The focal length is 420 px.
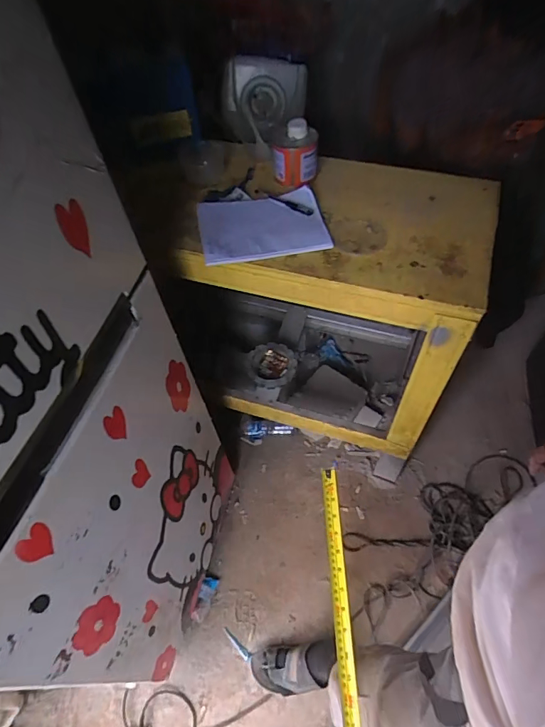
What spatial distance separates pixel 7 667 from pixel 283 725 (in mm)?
838

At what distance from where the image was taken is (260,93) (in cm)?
134.9

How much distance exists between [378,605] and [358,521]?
0.727 feet

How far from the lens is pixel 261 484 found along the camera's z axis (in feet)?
4.446

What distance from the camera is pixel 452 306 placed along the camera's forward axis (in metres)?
0.710

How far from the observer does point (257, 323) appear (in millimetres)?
1523

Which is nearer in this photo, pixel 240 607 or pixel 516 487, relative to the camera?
pixel 240 607

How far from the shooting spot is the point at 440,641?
106.8cm

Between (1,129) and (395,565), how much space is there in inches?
50.50

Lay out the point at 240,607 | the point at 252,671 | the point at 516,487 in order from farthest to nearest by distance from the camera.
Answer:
the point at 516,487 > the point at 240,607 > the point at 252,671

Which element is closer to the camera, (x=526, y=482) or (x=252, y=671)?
(x=252, y=671)

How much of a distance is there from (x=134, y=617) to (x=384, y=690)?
1.548ft

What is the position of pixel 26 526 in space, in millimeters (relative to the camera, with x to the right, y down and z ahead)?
(-283, 187, 483)

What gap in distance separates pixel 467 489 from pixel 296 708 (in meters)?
0.770

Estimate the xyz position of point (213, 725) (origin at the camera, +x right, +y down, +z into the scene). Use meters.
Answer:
(-0.144, 0.892, 1.032)

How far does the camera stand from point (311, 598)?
118.7 cm

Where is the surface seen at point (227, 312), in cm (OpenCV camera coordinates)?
(-15.8, -17.8, 146.6)

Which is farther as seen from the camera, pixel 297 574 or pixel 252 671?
pixel 297 574

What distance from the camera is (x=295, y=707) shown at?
1.056 meters

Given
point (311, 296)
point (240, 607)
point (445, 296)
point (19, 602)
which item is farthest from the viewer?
point (240, 607)

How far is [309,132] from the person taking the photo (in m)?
0.871

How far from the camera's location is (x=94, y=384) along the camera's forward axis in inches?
23.30

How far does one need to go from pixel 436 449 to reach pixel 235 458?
0.651 metres
